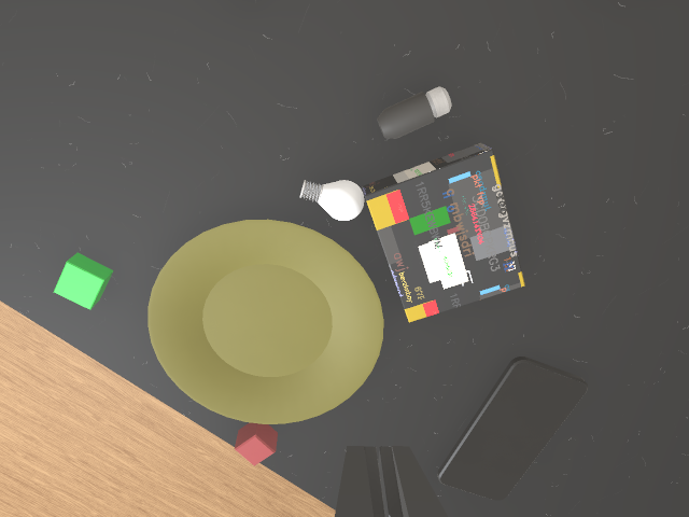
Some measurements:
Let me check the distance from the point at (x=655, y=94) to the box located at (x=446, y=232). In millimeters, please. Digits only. 170
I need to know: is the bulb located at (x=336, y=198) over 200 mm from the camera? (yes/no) yes
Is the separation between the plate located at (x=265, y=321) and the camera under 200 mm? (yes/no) no
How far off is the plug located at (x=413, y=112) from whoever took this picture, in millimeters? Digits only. 318
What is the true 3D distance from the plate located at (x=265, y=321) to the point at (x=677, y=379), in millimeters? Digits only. 365
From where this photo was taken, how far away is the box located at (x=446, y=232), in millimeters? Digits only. 345
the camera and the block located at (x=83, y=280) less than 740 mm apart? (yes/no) yes
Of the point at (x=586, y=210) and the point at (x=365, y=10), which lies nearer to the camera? point at (x=365, y=10)
